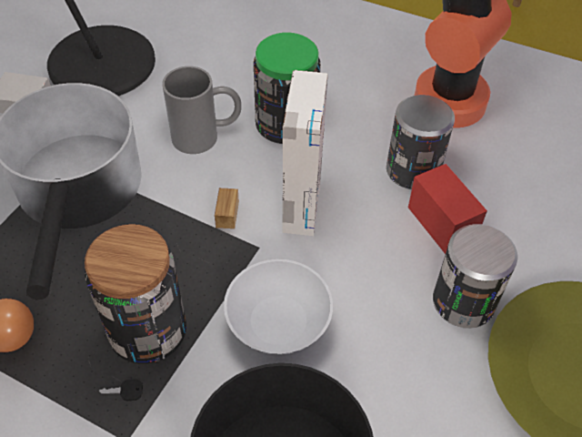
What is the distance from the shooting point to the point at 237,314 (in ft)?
2.73

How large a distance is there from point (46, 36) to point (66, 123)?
24.0cm

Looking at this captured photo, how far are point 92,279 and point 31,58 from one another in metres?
0.56

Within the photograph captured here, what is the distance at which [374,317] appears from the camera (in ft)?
2.79

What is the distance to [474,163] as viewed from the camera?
1.00 meters

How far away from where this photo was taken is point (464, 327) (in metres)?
0.84

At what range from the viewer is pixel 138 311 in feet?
2.35

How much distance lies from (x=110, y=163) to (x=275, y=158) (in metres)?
0.24

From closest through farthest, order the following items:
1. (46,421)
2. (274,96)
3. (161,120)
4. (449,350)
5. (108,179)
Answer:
(46,421) → (449,350) → (108,179) → (274,96) → (161,120)

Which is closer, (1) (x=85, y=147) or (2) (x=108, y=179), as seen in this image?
(2) (x=108, y=179)

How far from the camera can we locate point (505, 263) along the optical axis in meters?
0.77

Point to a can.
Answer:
(474, 275)

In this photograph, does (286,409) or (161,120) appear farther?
(161,120)

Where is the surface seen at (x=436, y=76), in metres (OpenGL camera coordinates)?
(0.205, 0.201, -1.024)

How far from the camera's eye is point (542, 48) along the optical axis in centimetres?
244.9

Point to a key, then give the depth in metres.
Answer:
[126,390], 0.786 metres

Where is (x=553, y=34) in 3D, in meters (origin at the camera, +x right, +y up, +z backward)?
(0.905, 0.635, -2.498)

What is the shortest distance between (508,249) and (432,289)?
127 millimetres

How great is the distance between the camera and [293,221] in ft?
2.96
